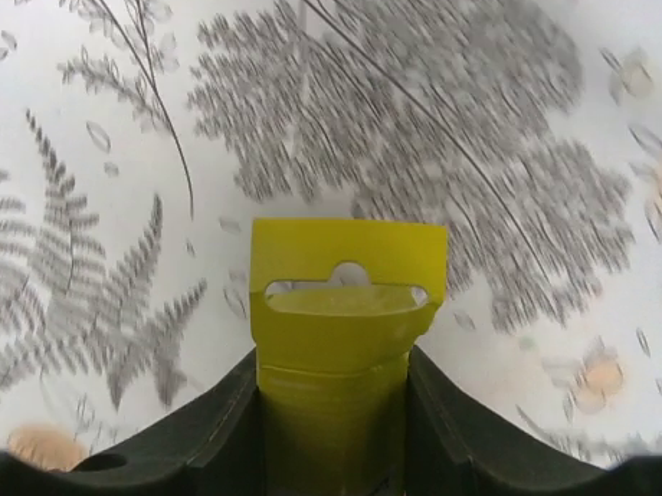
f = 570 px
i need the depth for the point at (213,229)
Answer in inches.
I'd say 6.4 inches.
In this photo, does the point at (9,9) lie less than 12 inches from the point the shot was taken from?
yes
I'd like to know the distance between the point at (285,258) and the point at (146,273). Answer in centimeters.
About 8.2 centimeters, straight-line.
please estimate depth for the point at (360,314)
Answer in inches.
I'd say 4.1 inches.
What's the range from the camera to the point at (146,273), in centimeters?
It's roughly 17.1 centimeters from the lens.
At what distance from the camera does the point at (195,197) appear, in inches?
I'd estimate 6.3 inches.
